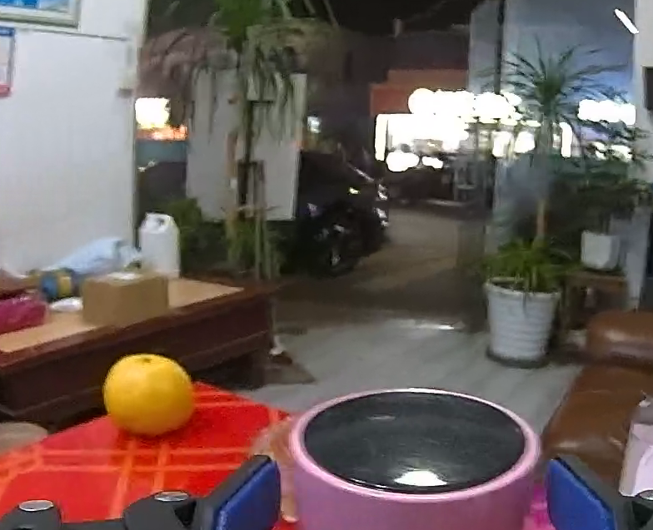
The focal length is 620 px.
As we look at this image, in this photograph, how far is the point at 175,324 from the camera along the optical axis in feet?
7.640

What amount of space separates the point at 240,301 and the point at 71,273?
0.785 metres

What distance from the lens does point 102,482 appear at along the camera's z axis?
0.543 meters

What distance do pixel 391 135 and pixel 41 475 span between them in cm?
393.6

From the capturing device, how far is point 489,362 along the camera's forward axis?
3.198m

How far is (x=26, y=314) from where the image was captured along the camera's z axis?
207.4cm

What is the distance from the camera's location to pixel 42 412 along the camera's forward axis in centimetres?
181.2

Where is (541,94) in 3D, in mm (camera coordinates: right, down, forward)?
(1340, -1119, 3633)

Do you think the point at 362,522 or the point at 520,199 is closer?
the point at 362,522

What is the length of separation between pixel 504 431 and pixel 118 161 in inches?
124.01

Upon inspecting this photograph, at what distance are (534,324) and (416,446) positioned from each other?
333.8 cm

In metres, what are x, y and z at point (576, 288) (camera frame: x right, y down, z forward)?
(1.458, 0.121, 3.362)

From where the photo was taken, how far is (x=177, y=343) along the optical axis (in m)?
2.342

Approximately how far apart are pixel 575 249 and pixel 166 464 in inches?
132.18

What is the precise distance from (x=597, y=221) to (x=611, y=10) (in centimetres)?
141.5

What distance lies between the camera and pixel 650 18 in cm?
321.6

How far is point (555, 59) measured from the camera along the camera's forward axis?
365.7cm

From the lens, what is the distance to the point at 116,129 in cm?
297.4

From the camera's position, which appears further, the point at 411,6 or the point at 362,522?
the point at 411,6

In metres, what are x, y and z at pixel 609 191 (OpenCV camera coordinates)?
(1.677, -0.470, 3.373)
